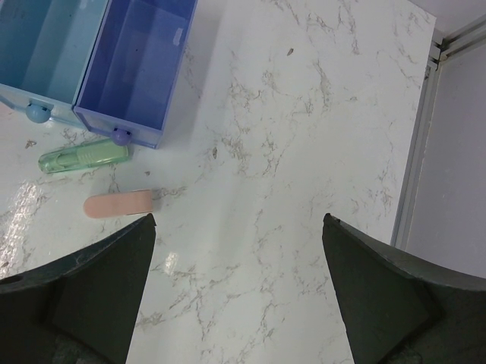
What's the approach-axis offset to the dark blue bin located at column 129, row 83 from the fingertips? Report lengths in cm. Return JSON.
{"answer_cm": 21.7}

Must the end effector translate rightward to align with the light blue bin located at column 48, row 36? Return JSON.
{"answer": false}

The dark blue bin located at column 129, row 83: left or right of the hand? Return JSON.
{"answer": "left"}

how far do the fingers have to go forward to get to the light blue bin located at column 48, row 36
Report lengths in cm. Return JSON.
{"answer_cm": 23.8}

